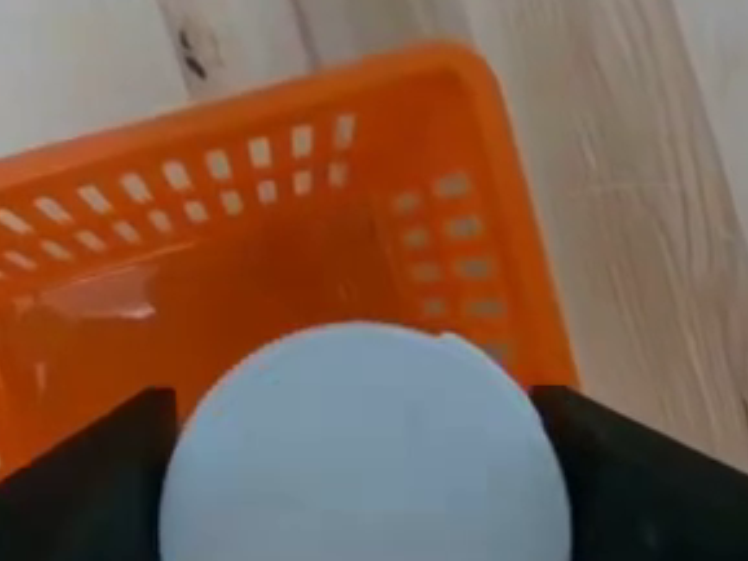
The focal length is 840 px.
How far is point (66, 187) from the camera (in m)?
0.131
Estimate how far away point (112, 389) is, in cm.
17.6
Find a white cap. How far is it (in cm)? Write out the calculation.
Pixel: (363, 492)
Opposite edges: (159, 528), (570, 528)
Size in the image = 570 - 159 = 411 px
Physical size: about 3.9 cm
Depth = focal length * physical size / size in the image = 840 * 3.9 / 411 = 8.0 cm
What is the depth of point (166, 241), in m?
0.174
